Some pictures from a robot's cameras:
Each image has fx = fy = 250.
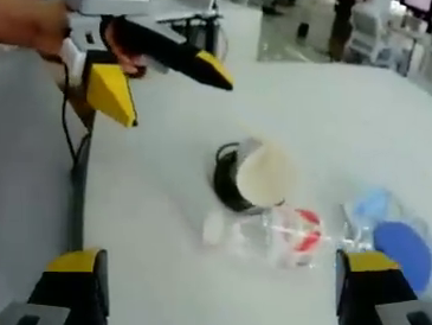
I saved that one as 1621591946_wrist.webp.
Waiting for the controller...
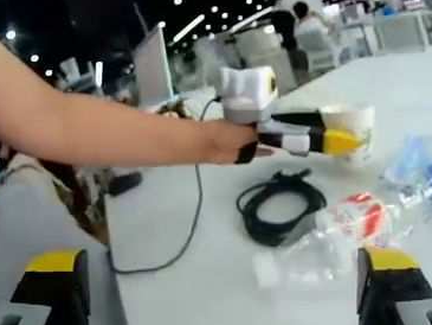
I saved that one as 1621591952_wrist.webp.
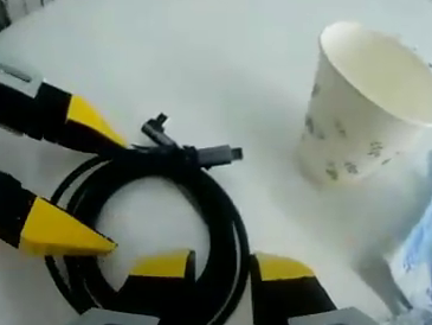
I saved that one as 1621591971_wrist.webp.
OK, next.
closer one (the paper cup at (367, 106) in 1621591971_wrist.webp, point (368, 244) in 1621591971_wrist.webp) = paper cup at (367, 106) in 1621591971_wrist.webp
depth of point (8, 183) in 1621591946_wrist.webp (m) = 0.199
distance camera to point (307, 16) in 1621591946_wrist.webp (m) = 4.115
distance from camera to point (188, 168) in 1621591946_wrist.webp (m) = 0.351
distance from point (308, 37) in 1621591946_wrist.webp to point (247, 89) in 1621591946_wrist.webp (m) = 4.610
